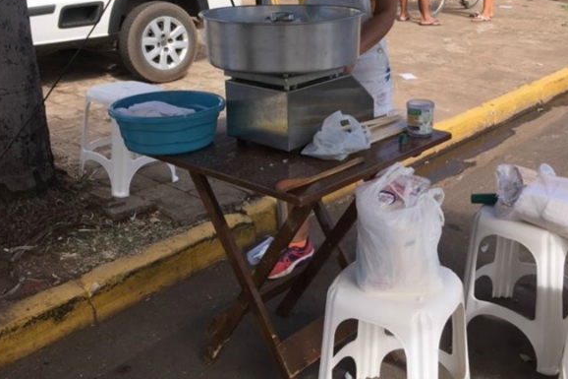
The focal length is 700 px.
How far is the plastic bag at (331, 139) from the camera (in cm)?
234.4
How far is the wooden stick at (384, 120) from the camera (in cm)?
266.8
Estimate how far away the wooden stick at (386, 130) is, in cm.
258.8
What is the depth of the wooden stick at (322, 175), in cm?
215.1
